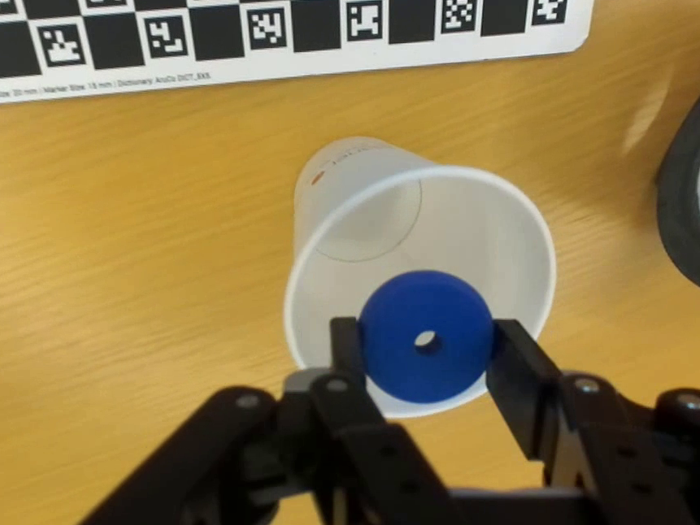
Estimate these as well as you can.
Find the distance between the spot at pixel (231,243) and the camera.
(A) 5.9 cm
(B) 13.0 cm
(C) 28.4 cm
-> C
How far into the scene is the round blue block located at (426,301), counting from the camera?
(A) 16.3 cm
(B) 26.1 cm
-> A
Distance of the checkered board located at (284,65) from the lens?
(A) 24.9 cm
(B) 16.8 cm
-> A
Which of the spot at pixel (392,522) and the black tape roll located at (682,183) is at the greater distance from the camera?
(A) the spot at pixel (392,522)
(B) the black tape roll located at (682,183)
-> B
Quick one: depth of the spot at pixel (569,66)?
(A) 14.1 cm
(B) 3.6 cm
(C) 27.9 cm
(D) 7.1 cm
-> C
